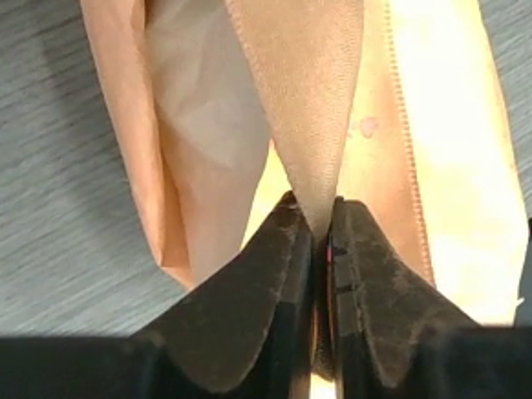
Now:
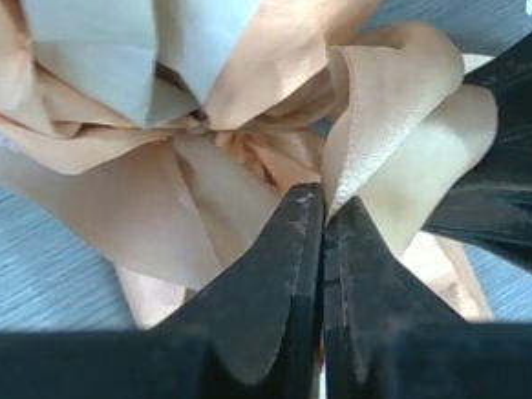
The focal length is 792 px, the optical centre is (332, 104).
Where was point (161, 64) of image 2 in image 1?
out of view
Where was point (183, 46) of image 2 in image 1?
out of view
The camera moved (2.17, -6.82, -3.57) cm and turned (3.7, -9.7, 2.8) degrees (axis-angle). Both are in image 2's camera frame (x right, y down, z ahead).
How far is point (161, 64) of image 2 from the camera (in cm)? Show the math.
In image 1: out of view, so can't triangulate
Estimated depth ~ 15.2 cm
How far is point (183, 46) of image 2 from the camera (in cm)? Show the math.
In image 1: out of view, so can't triangulate
Estimated depth ~ 14.1 cm
